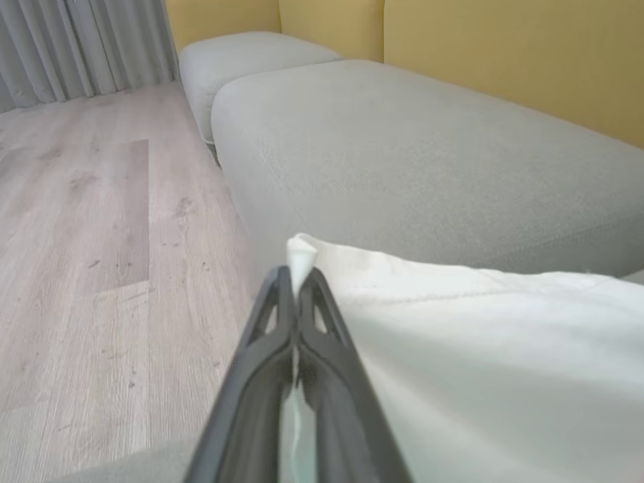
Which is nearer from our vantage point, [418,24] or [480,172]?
[480,172]

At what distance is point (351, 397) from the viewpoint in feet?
0.226

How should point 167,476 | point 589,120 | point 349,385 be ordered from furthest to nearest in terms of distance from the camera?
point 589,120 > point 167,476 > point 349,385

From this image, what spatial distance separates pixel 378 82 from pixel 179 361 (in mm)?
765

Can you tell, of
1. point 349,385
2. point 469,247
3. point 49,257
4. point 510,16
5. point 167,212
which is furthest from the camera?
point 167,212

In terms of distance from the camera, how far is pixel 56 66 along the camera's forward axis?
9.152ft

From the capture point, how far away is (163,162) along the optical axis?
1.690 meters

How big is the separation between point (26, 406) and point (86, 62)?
9.497 feet

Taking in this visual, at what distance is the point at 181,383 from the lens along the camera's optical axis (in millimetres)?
746

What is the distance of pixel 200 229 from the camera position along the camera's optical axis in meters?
1.209

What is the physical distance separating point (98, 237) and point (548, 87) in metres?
1.206

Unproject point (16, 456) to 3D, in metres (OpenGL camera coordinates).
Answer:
(-0.502, -0.354, -0.631)

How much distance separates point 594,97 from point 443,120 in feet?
0.890

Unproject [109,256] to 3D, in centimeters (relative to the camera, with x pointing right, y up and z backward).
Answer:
(-59.2, -4.1, -111.9)

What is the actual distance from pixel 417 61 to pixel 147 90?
2.337 metres

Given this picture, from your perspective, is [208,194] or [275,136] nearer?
[275,136]

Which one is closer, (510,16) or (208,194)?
(510,16)

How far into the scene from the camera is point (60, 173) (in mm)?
1682

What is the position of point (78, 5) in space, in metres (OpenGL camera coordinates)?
(-1.642, 1.602, -2.672)

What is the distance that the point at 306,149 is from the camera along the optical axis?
0.701 m

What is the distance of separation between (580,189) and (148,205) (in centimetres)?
123.4

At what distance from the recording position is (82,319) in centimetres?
90.4

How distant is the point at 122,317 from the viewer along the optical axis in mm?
902
